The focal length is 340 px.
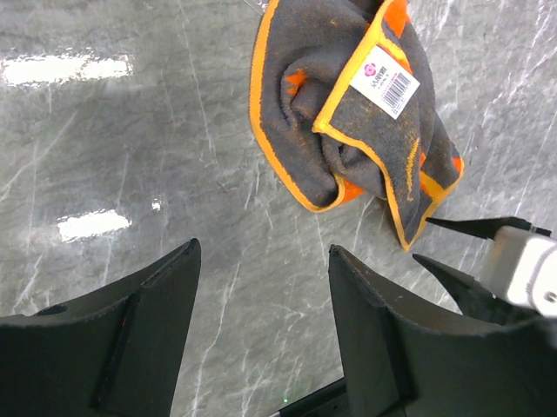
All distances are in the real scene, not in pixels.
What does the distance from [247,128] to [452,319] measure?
0.745ft

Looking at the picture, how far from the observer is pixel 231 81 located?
10.11 inches

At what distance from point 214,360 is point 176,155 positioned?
0.199 metres

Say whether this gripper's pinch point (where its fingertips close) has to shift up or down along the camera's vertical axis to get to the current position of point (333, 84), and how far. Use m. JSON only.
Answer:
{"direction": "up", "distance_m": 0.107}

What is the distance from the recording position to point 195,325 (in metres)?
0.305

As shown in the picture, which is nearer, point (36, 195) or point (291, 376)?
point (36, 195)

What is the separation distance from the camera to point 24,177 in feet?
0.711

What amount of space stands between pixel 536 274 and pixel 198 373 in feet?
0.932

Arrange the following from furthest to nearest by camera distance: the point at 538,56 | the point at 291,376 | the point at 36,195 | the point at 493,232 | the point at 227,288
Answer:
the point at 538,56
the point at 291,376
the point at 227,288
the point at 493,232
the point at 36,195

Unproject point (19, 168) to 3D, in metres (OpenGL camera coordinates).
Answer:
(-0.164, 0.027, -0.214)

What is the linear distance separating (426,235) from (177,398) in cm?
32.5

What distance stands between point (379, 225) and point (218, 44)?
0.240 metres

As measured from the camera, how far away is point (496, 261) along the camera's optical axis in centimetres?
20.3

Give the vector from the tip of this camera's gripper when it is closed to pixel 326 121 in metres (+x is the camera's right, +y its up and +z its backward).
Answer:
(0.041, 0.082, -0.094)

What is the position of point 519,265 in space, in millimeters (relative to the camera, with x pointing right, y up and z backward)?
(134, -30, -187)

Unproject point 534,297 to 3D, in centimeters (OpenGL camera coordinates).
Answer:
(13.9, -4.7, -18.1)

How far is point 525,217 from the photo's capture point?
50.2 centimetres

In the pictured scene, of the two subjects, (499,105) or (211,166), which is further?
(499,105)

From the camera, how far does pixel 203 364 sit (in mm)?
322

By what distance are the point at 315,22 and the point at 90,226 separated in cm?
22.3

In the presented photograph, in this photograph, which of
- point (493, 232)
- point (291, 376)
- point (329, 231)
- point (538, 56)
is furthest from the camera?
point (538, 56)

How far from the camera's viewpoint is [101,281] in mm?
257

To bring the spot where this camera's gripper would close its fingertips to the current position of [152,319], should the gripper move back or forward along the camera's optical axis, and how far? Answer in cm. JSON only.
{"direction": "back", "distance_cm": 5.4}

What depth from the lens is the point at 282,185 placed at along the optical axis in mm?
303

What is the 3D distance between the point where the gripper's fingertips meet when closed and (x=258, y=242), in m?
0.160

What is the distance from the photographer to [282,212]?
0.311m

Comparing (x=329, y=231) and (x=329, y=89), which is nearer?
(x=329, y=89)
